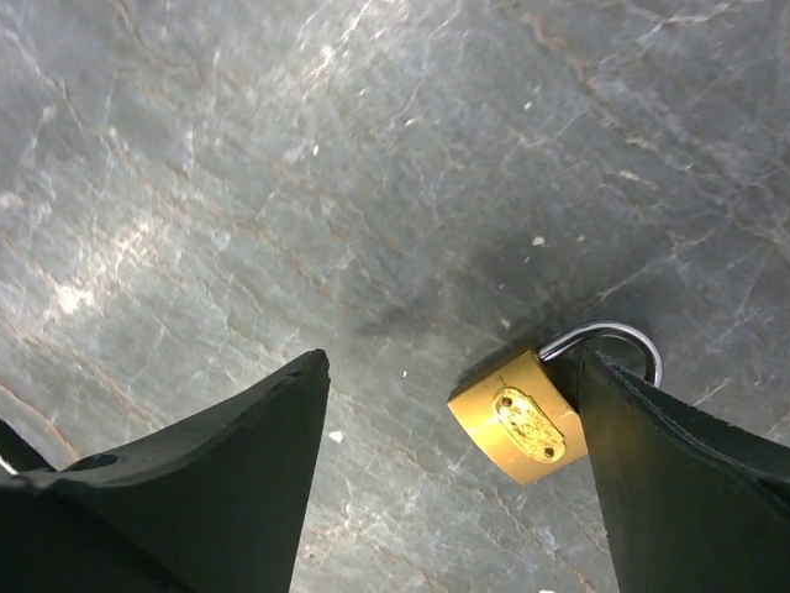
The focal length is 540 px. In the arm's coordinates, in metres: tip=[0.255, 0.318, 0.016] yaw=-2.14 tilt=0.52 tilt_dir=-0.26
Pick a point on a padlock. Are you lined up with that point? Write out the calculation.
Padlock: pixel (521, 423)
Spot straight below the gripper: (456, 345)
Gap right in the image ≈ 0.020 m
Gap up in the image ≈ -0.015 m
Image right, in the arm's axes = (cos(yaw), sin(yaw)) = (cos(-2.14), sin(-2.14)) = (-0.539, -0.842)
Image up, in the arm's axes = (-sin(yaw), cos(yaw)) = (0.842, -0.539)
Move = gap right · image right + gap up · image up = 0.020 · (-0.539, -0.842) + (-0.015) · (0.842, -0.539) = (-0.023, -0.009) m
New position = tip + move = (0.255, 0.318) + (-0.023, -0.009) = (0.232, 0.309) m
Length of the move = √((-0.023)² + (-0.009)²) = 0.025 m
Lined up (within 0.02 m)? 0.025 ≥ 0.02, so no
